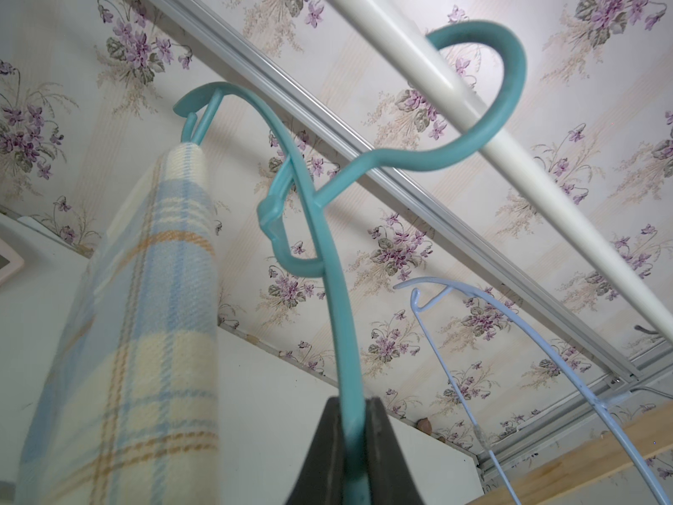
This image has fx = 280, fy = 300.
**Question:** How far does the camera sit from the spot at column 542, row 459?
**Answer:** 25.2 inches.

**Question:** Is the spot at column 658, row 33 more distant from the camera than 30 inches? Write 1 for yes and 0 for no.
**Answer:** 0

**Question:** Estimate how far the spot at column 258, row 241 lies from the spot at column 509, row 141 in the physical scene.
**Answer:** 16.7 inches.

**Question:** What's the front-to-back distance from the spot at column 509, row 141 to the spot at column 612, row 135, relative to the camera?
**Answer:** 10.9 inches.

